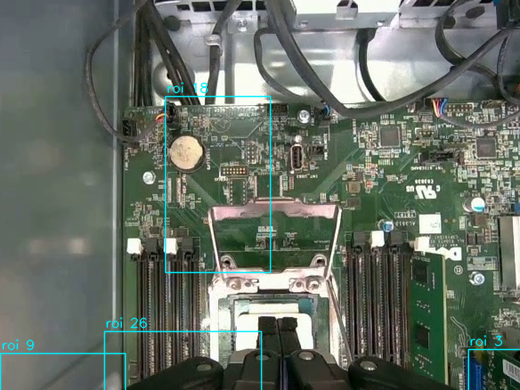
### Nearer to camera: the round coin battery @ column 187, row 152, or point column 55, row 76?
point column 55, row 76

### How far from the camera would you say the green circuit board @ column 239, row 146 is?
approximately 21.5 centimetres

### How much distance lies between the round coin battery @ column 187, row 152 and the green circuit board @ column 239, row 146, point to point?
approximately 3.2 centimetres

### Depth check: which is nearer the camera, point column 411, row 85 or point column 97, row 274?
point column 97, row 274

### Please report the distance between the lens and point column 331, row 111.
approximately 21.5 centimetres

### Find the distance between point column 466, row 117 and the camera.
approximately 21.5 centimetres

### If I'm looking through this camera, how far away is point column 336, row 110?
approximately 19.5 centimetres

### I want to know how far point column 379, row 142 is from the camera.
approximately 21.4 centimetres

